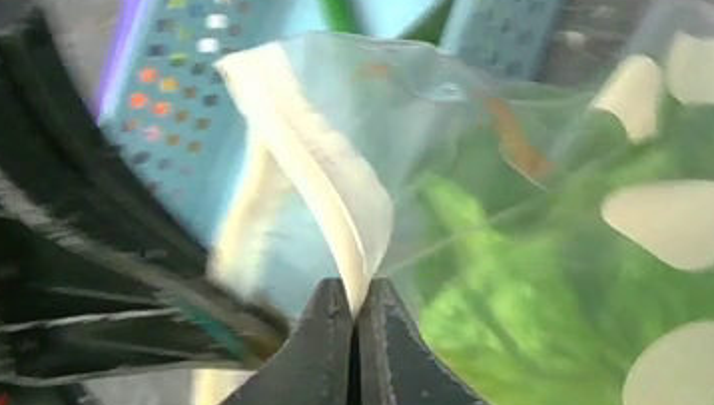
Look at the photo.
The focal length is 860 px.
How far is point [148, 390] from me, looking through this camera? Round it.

~53 cm.

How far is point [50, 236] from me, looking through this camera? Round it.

~23 cm.

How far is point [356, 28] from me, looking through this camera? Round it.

~48 cm.

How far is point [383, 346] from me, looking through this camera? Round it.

~11 cm.

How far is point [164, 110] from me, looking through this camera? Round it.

~50 cm.

